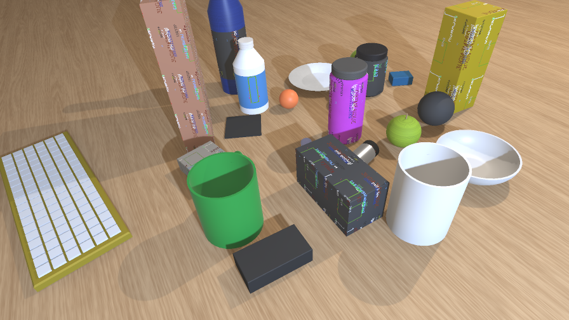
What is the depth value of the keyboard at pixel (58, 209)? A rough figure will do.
540 mm.
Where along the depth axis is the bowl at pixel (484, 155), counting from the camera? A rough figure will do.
588 mm.
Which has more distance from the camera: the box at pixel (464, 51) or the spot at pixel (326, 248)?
The box at pixel (464, 51).
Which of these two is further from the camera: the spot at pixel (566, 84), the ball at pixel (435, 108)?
The spot at pixel (566, 84).
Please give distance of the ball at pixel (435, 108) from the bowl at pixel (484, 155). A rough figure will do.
119 mm.
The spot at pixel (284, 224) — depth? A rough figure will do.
510 mm.
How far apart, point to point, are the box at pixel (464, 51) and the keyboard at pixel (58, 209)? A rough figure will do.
742 mm.
